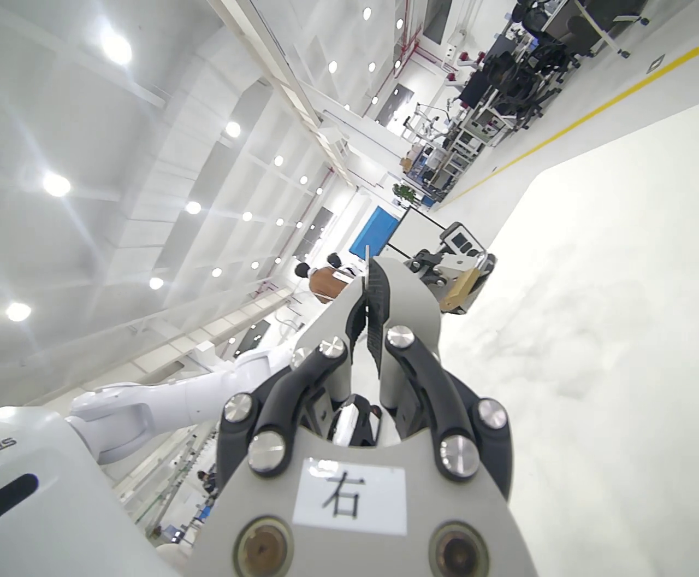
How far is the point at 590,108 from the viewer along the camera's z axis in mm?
2149

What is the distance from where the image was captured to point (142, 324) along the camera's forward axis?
4.070m

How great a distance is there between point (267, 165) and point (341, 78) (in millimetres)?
1959

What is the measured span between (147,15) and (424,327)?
3.258 m

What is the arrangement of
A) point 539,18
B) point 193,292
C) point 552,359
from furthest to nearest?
1. point 193,292
2. point 539,18
3. point 552,359

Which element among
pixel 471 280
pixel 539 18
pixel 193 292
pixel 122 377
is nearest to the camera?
pixel 471 280

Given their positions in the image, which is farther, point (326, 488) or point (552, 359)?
point (552, 359)

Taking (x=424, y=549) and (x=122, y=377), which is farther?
(x=122, y=377)

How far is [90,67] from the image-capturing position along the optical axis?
1733 mm

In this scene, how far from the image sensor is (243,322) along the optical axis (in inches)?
238.10

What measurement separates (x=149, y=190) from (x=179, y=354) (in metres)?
3.262

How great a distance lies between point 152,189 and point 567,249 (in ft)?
12.498

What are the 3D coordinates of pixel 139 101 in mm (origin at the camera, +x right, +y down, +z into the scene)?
(-2043, -1663, 2266)

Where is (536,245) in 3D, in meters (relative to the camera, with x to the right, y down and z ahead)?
(0.302, -0.050, 0.419)

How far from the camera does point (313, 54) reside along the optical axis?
350.0 cm

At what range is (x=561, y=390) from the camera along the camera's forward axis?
24.2cm

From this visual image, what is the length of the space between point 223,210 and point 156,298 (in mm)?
1810

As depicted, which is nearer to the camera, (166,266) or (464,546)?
(464,546)

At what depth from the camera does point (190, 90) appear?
8.181 ft

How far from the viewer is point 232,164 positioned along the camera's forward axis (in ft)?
12.498

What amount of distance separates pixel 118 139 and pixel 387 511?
3501mm

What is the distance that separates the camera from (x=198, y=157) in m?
3.139

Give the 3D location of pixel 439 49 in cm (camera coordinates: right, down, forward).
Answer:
(190.7, -498.1, 544.1)
